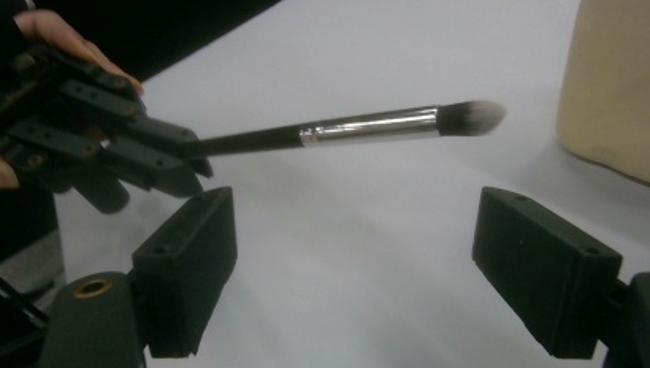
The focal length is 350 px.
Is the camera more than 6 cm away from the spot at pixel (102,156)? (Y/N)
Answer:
Y
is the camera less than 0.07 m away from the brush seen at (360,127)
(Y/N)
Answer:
N
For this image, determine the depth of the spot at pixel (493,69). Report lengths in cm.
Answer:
Around 28.5 cm.
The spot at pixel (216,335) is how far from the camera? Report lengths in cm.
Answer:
About 18.8 cm.
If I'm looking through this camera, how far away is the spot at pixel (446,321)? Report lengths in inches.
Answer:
I'd say 6.3 in.
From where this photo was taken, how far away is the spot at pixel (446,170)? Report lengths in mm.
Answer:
It's roughly 223 mm from the lens.
